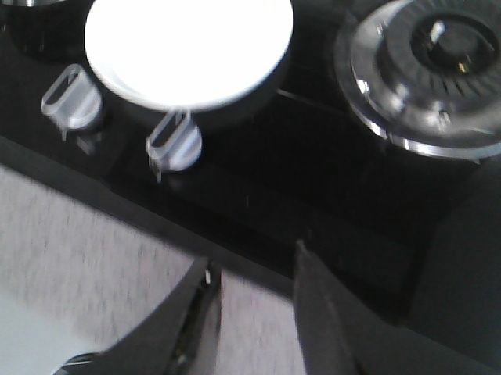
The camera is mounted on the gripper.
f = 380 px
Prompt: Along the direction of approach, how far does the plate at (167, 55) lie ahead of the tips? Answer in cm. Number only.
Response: 27.6

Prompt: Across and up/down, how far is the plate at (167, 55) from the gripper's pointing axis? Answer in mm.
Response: left by 79 and up by 52

